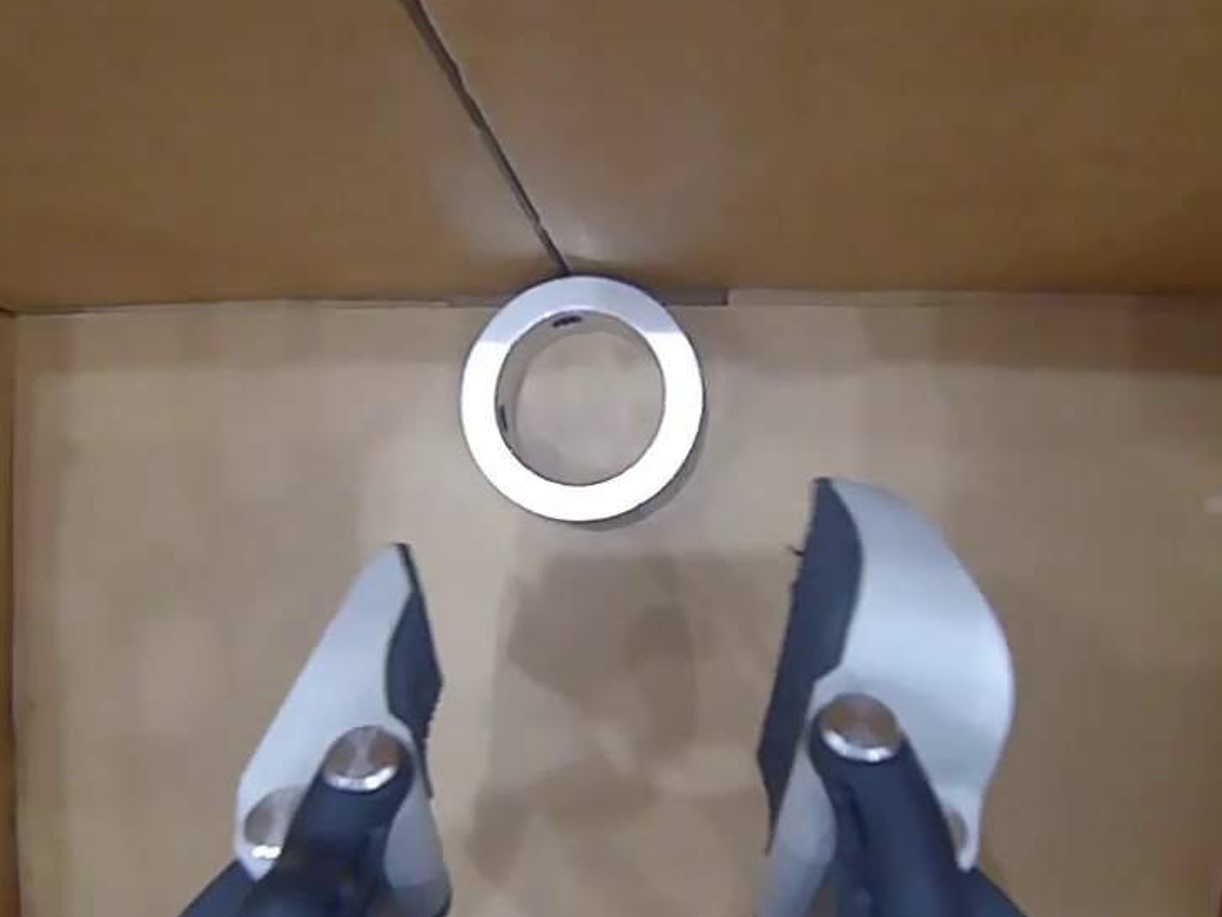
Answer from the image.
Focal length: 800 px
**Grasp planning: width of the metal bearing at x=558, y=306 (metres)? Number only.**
0.05

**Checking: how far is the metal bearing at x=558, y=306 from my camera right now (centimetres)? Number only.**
16

